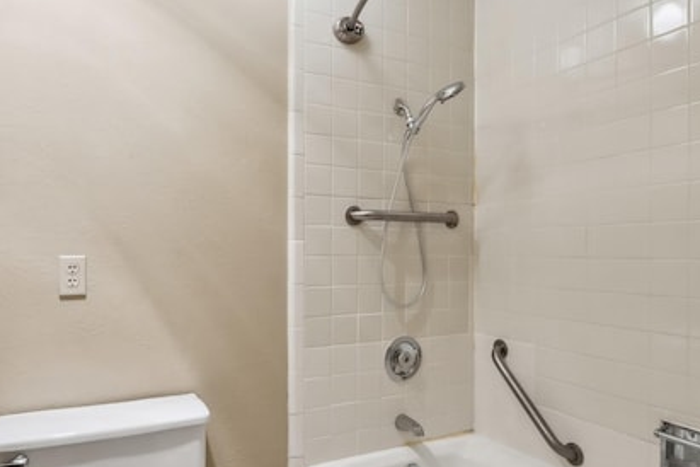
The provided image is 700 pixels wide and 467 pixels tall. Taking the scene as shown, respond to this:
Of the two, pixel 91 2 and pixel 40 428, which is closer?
pixel 40 428

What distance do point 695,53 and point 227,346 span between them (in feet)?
5.26

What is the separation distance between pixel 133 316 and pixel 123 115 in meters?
0.61

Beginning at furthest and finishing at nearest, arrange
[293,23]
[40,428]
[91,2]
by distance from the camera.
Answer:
[293,23] → [91,2] → [40,428]

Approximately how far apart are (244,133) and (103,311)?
0.71 metres

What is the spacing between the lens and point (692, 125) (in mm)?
1310

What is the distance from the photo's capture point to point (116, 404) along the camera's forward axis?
1390 millimetres

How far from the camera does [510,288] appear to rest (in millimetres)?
1856

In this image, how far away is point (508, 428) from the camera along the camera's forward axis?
1.84 metres

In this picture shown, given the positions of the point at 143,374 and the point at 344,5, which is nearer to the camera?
the point at 143,374

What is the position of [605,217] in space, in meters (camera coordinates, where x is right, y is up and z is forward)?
(0.81, 0.05, 1.52)

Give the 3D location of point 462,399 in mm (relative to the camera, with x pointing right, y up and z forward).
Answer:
(464, -688, 1973)

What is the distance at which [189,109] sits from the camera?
1570 millimetres

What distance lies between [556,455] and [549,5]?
1587mm

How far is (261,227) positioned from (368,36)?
2.73ft

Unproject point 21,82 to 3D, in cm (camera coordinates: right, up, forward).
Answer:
(-90, 41, 136)

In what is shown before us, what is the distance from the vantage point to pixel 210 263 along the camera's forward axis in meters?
1.58

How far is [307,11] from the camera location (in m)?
1.75

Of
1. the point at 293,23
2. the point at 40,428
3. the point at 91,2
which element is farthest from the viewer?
the point at 293,23

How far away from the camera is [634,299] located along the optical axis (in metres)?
1.43

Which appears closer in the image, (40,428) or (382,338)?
(40,428)

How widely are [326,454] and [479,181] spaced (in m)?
1.23

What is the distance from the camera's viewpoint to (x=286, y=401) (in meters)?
1.67
